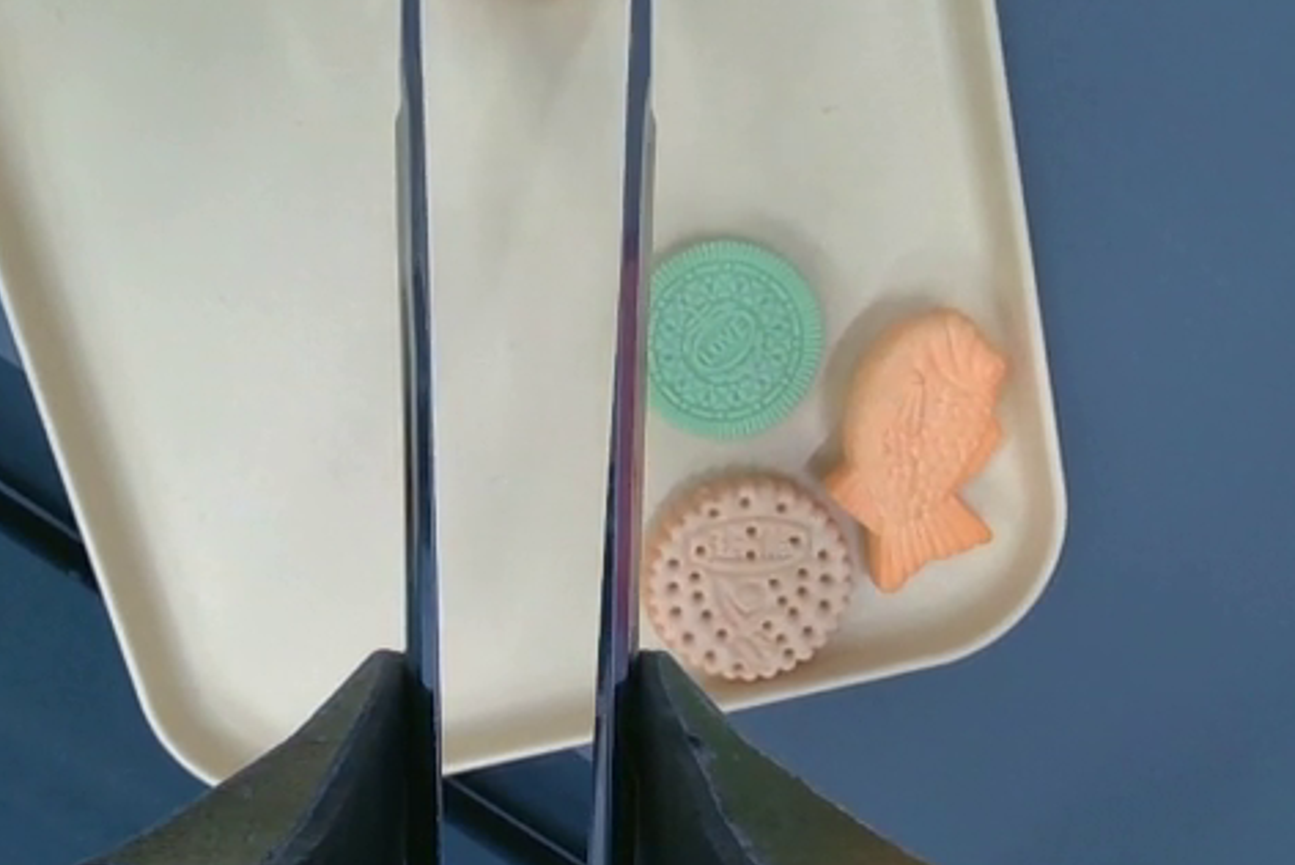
Any idea how wide the green round cookie at pixel (736,336) is? No need to be exact. Answer in a sentence.
Answer:
The width of the green round cookie at pixel (736,336) is 4 centimeters.
Looking at this photo, what's the depth of the green round cookie at pixel (736,336)? No need to be exact. Answer in a sentence.
Answer:
The green round cookie at pixel (736,336) has a depth from the camera of 24 centimeters.
